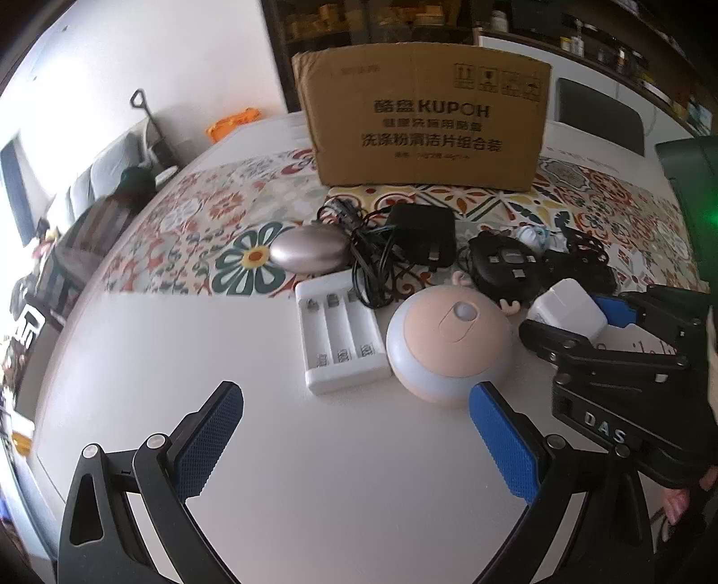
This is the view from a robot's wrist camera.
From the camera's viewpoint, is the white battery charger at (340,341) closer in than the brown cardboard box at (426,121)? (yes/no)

Yes

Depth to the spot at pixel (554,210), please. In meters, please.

0.223m, roughly.

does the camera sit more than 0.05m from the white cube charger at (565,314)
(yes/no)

Yes

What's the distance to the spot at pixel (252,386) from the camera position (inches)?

The camera is 6.3in from the spot at pixel (252,386).

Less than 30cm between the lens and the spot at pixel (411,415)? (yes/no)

Yes

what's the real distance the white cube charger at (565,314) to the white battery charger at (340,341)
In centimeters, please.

Roughly 13.4cm.

